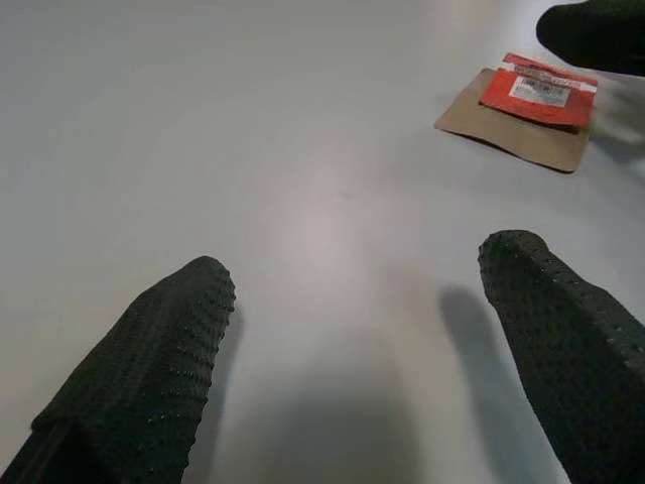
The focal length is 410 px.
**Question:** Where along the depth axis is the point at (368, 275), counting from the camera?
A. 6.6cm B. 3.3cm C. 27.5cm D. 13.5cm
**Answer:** D

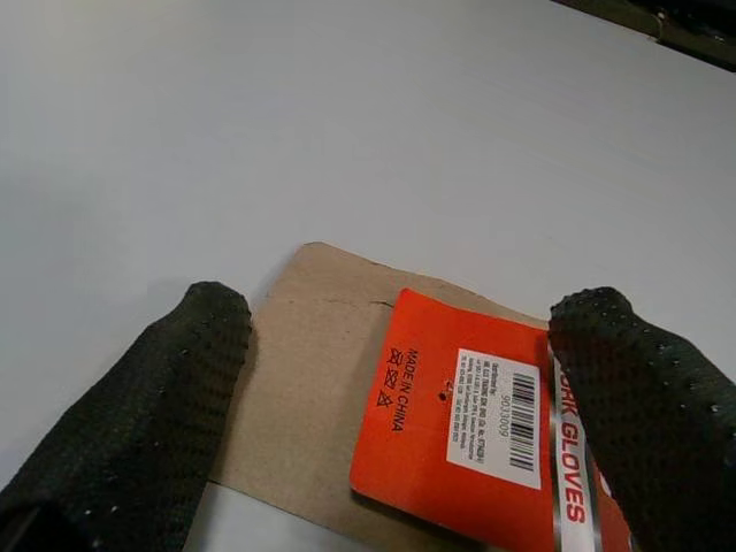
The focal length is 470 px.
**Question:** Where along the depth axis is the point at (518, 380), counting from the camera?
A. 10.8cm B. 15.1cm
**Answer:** A

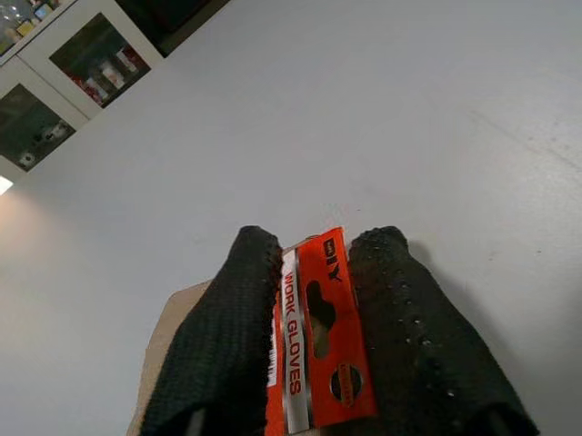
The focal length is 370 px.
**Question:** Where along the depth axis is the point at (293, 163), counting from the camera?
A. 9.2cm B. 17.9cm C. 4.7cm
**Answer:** B

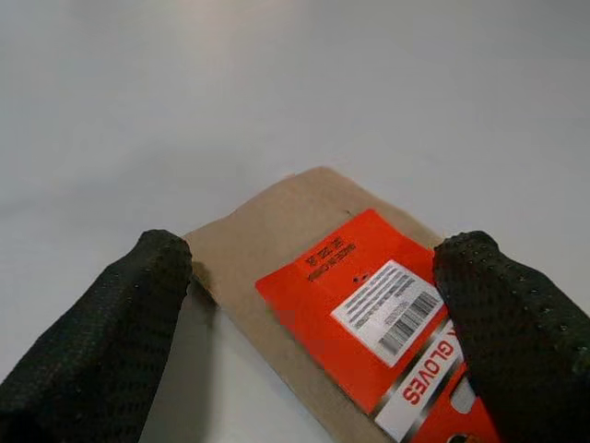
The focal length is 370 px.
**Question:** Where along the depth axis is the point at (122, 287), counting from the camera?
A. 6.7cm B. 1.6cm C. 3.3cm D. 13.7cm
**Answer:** A

